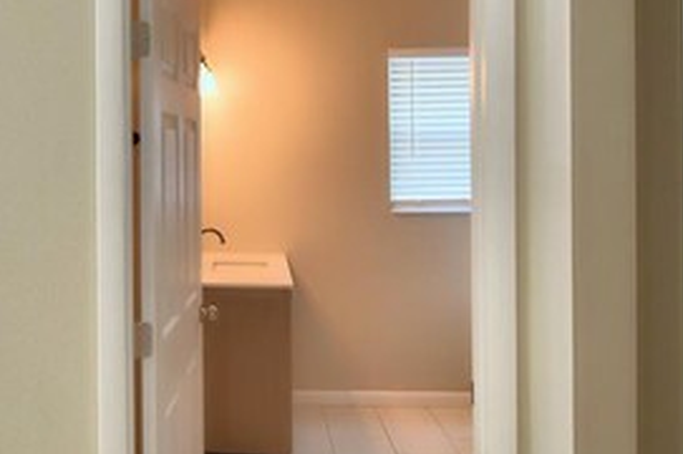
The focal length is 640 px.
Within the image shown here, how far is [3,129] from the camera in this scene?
4.48 feet

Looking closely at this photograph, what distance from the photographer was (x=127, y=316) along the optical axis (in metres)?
1.46

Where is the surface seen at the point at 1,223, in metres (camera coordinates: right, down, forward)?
(-0.81, 0.00, 1.39)

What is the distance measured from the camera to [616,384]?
1401 mm

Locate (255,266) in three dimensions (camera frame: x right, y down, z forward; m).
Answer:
(-0.50, 0.21, 3.55)

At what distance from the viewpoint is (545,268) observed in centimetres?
148

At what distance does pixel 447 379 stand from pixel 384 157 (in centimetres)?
138

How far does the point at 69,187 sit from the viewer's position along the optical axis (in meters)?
1.41

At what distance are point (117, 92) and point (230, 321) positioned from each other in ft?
6.07

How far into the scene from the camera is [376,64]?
3.97 meters

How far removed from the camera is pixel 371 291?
411 cm

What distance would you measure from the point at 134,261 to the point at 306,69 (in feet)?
8.53

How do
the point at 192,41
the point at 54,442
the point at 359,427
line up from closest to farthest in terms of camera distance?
the point at 54,442, the point at 192,41, the point at 359,427

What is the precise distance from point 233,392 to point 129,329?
1.71 meters

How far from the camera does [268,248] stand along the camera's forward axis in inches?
157

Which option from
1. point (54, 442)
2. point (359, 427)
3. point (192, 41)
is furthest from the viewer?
point (359, 427)

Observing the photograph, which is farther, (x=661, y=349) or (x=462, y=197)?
(x=462, y=197)

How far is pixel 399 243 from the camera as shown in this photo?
4.11 m

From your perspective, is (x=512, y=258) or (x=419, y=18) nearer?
(x=512, y=258)

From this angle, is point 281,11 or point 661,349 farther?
point 281,11

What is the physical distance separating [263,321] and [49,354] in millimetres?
1689

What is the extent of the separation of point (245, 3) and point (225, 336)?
203cm

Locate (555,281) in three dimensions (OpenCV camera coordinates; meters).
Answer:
(0.41, 0.10, 1.44)
